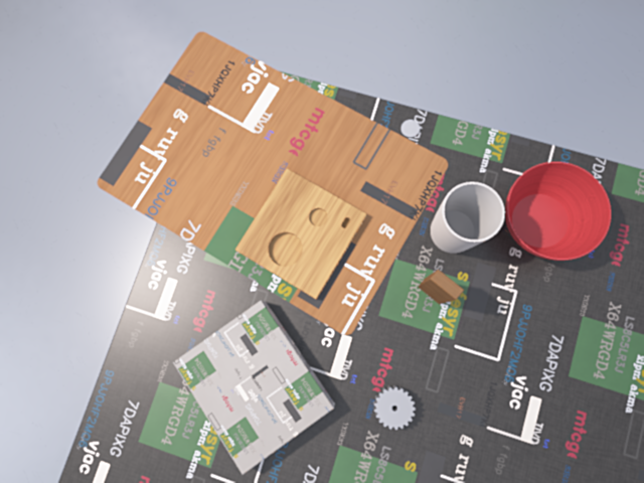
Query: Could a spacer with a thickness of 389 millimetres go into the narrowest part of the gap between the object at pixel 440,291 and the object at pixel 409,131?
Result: Nope
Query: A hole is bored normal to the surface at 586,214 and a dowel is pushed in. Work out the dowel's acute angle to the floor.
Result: 25 degrees
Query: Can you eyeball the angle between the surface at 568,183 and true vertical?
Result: 23 degrees
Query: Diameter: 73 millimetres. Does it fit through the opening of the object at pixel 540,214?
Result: Yep
